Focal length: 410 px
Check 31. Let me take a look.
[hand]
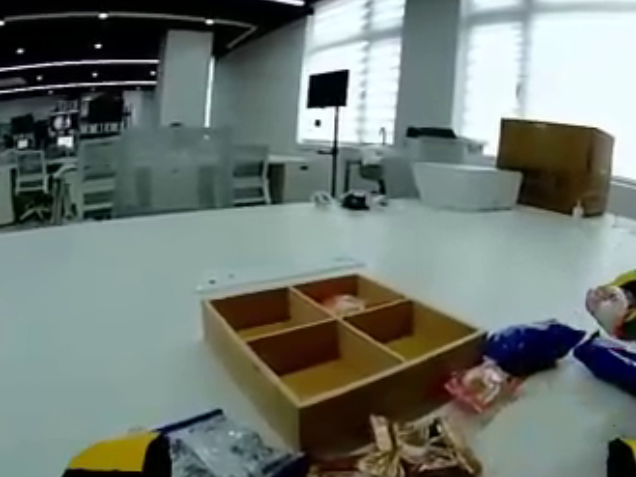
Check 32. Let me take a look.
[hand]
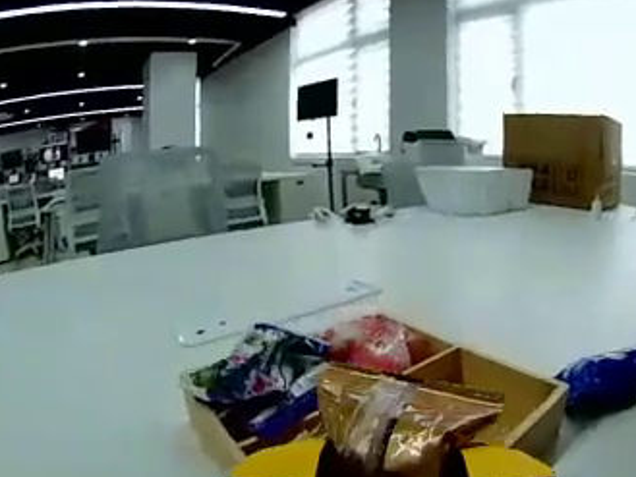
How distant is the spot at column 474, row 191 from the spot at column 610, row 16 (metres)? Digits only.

1.785

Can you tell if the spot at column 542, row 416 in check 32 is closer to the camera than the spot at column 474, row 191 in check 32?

yes

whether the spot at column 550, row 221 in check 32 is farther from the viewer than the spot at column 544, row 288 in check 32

yes

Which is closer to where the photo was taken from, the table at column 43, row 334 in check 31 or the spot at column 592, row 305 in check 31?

spot at column 592, row 305 in check 31

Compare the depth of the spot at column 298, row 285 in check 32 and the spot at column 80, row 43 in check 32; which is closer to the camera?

spot at column 298, row 285 in check 32

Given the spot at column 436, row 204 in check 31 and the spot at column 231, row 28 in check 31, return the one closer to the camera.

spot at column 436, row 204 in check 31

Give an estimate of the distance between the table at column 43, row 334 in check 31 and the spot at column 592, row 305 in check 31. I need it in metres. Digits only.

0.560

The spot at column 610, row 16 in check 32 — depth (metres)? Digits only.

1.711

